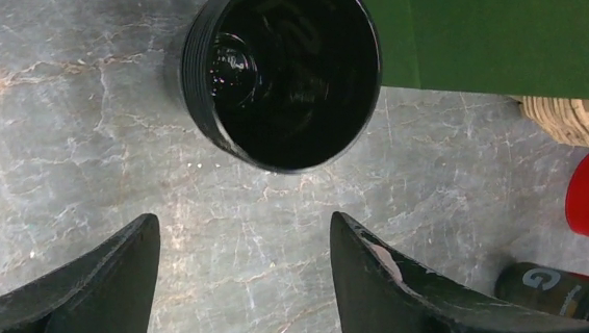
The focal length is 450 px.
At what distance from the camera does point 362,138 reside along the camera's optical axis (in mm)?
378

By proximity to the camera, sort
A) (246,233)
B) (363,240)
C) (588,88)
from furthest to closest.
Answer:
(246,233), (588,88), (363,240)

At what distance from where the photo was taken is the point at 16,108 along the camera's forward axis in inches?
9.75

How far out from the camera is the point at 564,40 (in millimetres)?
230

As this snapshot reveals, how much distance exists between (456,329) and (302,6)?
190mm

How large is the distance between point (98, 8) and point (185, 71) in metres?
0.097

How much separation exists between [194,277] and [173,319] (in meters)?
0.035

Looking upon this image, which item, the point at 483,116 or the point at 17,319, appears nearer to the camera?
the point at 17,319

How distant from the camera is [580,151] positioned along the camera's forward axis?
0.536 m

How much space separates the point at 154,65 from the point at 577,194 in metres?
0.484

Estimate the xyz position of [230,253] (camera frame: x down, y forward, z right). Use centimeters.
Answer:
(6.6, 33.7, -4.9)

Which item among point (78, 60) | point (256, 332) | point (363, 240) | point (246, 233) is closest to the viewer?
point (363, 240)

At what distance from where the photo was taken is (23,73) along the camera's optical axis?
0.246m

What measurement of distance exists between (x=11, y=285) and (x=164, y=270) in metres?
0.098

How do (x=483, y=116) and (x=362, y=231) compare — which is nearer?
(x=362, y=231)

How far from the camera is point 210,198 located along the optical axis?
321 millimetres

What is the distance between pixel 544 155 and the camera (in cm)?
50.6

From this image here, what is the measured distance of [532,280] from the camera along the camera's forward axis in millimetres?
473

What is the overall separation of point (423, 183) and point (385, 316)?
1.143 feet

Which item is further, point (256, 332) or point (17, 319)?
point (256, 332)

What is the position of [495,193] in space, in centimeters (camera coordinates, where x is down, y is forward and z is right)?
(2.7, 47.7, 20.2)

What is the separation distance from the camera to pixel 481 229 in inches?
18.81

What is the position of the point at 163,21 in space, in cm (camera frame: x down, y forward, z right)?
(-9.3, 28.1, -8.4)
